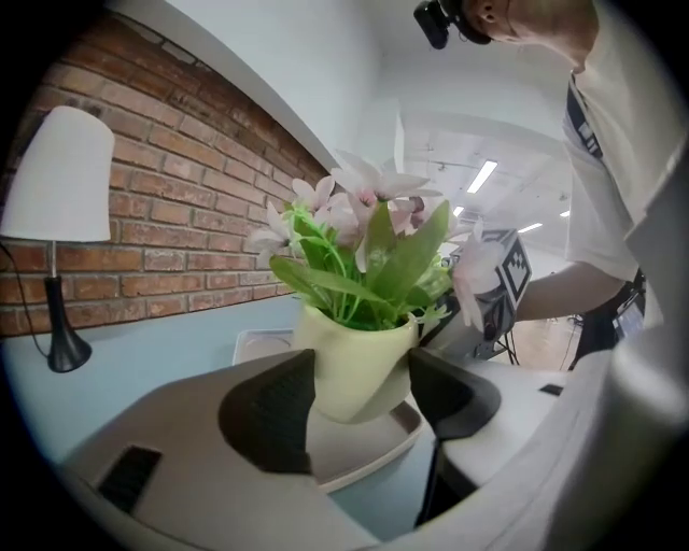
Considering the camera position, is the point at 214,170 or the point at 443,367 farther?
the point at 214,170

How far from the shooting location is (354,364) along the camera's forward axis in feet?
0.267

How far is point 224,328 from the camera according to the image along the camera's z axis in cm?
32.0

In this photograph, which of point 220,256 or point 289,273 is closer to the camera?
point 289,273

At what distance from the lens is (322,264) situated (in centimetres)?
10.0

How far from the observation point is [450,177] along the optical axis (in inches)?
104.68

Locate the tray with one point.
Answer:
(362,457)

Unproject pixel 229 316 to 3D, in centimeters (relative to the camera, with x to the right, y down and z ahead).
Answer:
(-34.3, 12.5, 38.2)

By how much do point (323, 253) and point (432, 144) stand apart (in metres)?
2.925

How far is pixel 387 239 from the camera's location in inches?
3.47

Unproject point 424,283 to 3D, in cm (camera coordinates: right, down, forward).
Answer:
(4.5, 0.7, 9.6)

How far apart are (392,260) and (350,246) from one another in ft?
0.087

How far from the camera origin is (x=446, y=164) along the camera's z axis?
2278mm

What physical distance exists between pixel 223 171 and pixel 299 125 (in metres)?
0.296

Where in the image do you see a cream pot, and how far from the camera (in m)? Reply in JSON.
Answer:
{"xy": [355, 361], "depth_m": 0.081}

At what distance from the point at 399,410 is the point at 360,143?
1.147 metres

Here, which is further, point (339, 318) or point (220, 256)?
point (220, 256)

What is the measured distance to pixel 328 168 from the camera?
71.3 cm

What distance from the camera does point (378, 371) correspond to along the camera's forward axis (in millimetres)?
84
